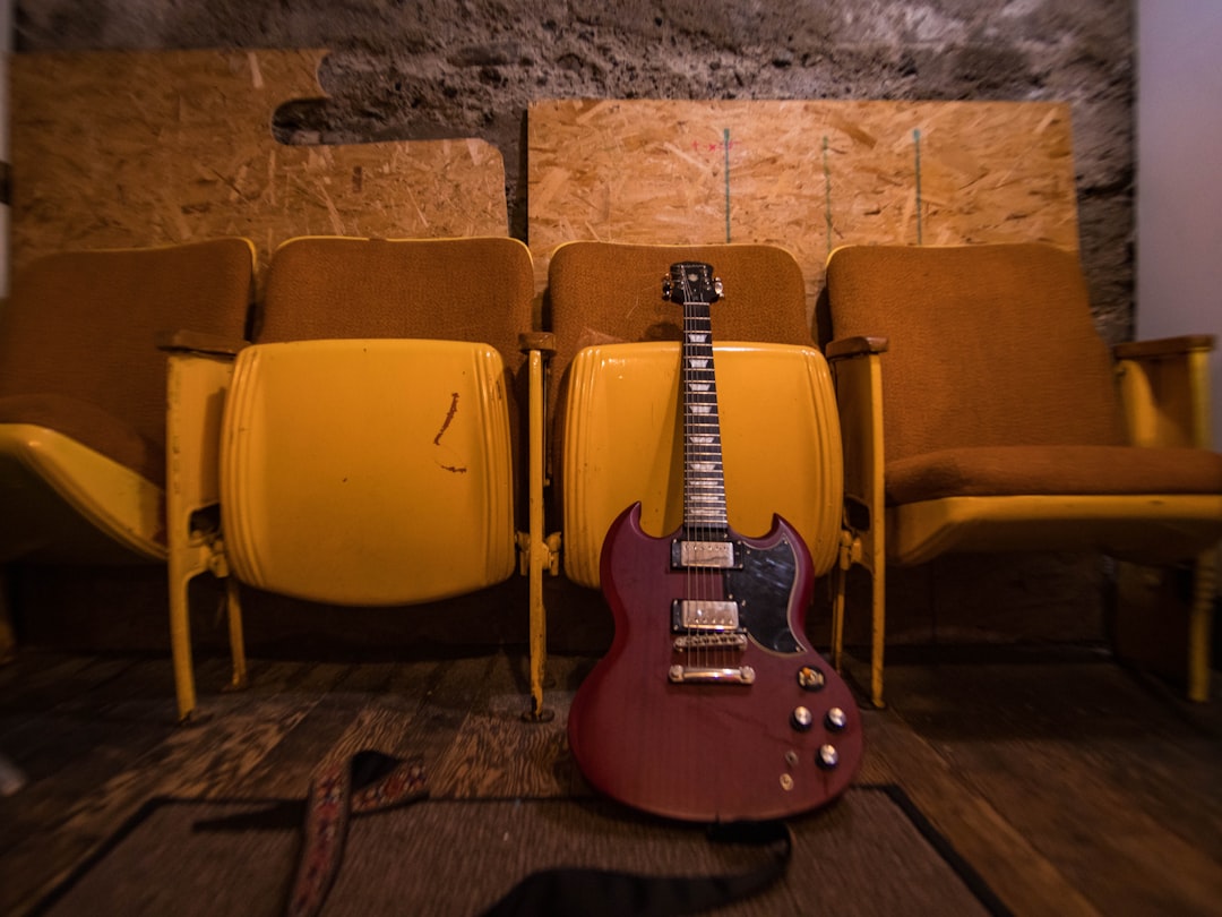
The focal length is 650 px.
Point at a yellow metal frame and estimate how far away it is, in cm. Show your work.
Position in the image: (192, 502)
Endpoints: (192, 711), (196, 351)
Size in pixels = √((196 − 192)² + (711 − 351)²) = 360 px
Physical size ≈ 59.3 cm
Distance = focal length × physical size ÷ size in pixels = 650 × 59.3 ÷ 360 = 107.1 cm
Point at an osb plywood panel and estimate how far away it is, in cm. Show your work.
Position in the image: (802, 172)
Endpoints: (533, 172), (1070, 172)
Size in pixels = 1070 − 533 = 537 px
Physical size ≈ 120.4 cm
Distance = focal length × physical size ÷ size in pixels = 650 × 120.4 ÷ 537 = 145.7 cm
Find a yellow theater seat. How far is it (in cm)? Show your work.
Position in the image: (360, 431)
Endpoints: (180, 714), (499, 241)
Size in pixels = √((499 − 180)² + (714 − 241)²) = 571 px
Physical size ≈ 93.8 cm
Distance = focal length × physical size ÷ size in pixels = 650 × 93.8 ÷ 571 = 106.8 cm
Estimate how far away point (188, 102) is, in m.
1.465
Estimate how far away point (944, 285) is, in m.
1.361
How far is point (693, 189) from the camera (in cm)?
146.0
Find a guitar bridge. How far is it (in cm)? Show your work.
Position in the image: (712, 675)
Endpoints: (668, 674), (754, 676)
Size in pixels = √((754 − 668)² + (676 − 674)²) = 86 px
Physical size ≈ 11.6 cm
Distance = focal length × physical size ÷ size in pixels = 650 × 11.6 ÷ 86 = 87.7 cm
